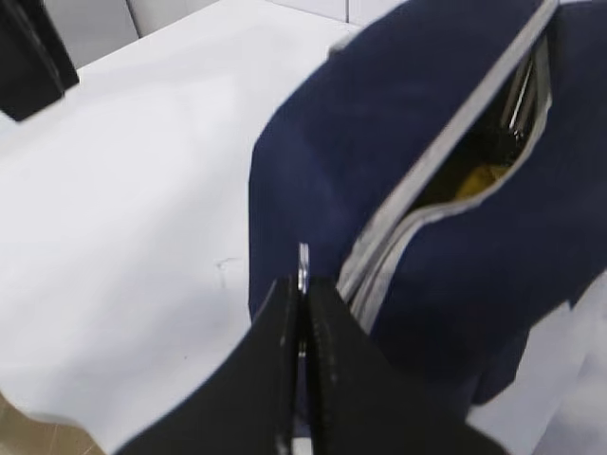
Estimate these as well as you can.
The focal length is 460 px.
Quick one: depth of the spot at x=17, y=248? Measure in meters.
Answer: 0.431 meters
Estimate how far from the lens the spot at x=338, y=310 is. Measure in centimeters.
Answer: 9.8 centimeters
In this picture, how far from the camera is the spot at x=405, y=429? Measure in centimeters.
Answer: 6.0 centimeters
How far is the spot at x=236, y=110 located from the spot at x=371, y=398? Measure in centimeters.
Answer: 53.7 centimeters
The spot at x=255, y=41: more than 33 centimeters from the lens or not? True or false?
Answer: True
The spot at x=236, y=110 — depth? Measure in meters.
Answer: 0.576 meters
